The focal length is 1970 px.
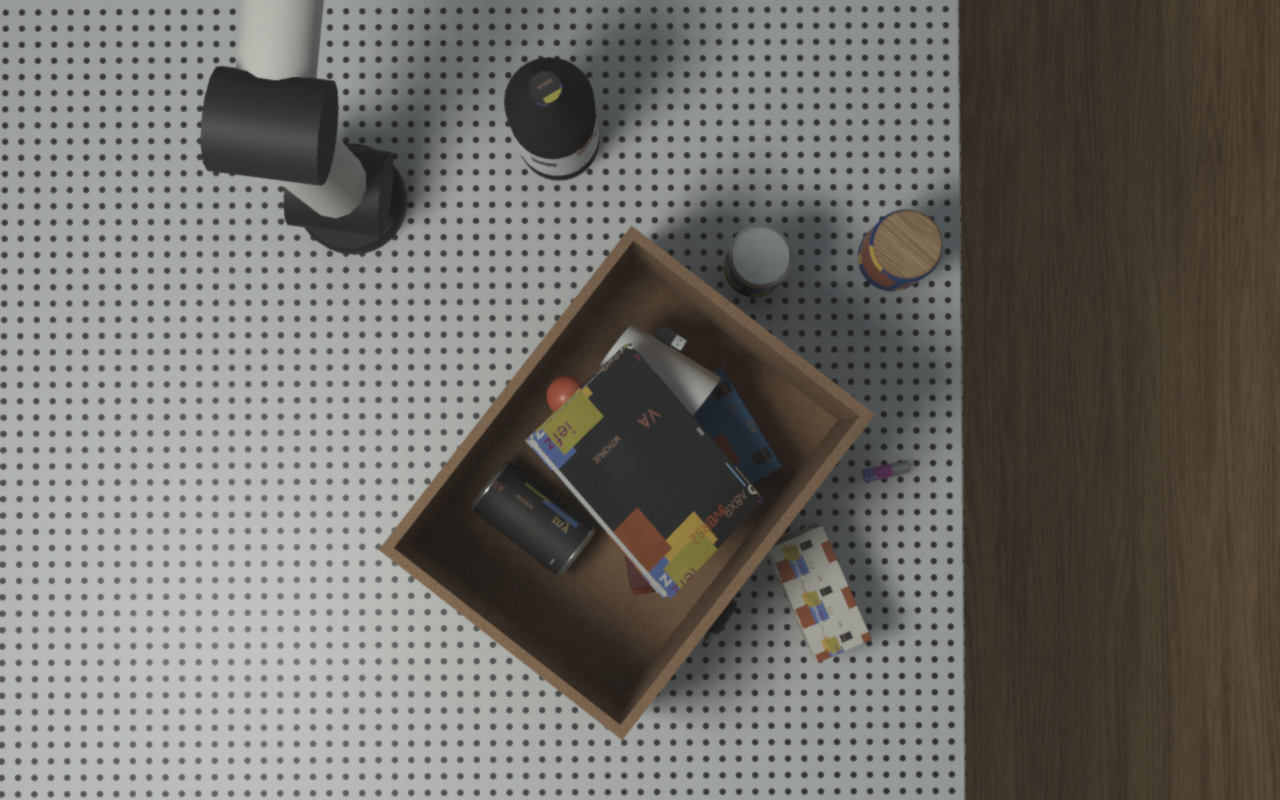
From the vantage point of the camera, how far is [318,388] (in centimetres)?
213.2

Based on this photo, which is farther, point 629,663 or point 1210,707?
point 1210,707

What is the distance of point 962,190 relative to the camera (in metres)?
2.773

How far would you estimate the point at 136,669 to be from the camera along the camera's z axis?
212.4 centimetres

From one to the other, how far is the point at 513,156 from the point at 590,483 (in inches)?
16.60

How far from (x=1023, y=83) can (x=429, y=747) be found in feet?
4.274

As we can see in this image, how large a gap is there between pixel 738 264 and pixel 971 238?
0.846m

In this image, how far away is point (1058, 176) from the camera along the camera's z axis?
2.774 metres

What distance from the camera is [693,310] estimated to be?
2132mm

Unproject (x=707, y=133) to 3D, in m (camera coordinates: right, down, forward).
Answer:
(0.073, -0.290, 2.140)

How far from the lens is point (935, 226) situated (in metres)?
1.999

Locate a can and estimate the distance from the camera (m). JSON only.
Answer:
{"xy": [758, 260], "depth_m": 2.014}

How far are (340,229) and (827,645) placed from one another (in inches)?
26.12

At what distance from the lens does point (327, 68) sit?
2142mm

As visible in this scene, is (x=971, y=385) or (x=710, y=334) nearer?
(x=710, y=334)

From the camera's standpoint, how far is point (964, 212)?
2.772 metres

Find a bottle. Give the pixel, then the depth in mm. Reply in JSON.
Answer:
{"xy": [553, 118], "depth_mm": 1868}

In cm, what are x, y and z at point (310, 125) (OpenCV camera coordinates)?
(-27.0, -22.5, 161.2)

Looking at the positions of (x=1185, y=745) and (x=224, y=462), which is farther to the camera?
(x=1185, y=745)
